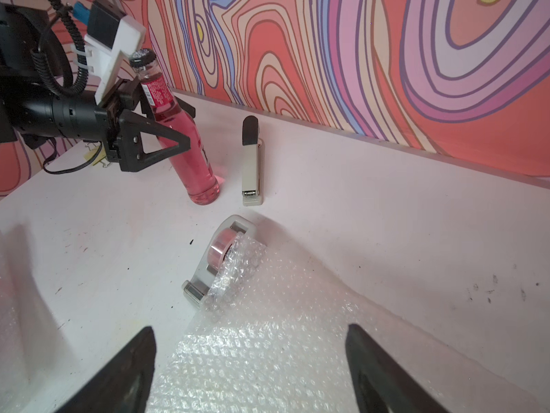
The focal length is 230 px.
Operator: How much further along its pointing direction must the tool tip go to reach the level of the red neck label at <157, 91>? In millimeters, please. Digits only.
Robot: 241
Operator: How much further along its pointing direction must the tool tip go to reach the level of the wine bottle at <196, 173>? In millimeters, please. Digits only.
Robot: 264
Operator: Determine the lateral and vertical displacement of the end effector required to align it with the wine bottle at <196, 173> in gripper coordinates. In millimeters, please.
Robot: left 89; down 26
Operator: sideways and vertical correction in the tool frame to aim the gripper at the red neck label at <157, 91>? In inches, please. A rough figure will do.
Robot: left 5; up 3
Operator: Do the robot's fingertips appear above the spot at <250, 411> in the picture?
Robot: yes
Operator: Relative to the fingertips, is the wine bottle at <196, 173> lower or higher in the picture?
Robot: higher
